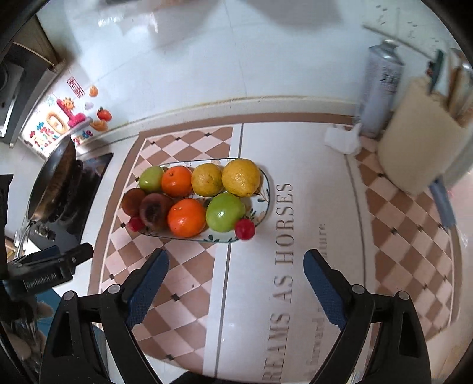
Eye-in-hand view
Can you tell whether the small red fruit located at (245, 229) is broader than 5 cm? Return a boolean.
False
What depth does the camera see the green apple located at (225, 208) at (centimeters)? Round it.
25 cm
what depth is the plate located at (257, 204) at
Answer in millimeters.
294 mm
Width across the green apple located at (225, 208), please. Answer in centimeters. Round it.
5 cm
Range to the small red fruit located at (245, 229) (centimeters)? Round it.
24 cm
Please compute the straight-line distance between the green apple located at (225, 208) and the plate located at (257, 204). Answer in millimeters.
63 mm
